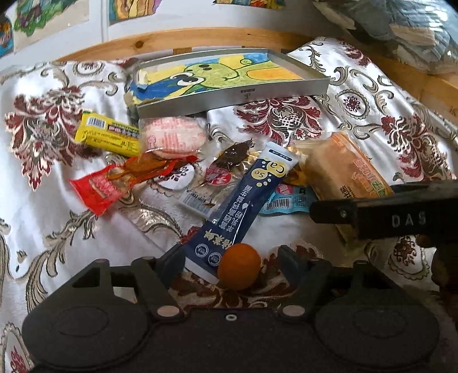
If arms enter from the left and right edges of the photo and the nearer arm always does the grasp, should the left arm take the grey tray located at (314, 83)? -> No
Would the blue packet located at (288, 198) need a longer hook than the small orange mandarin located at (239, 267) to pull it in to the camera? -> Yes
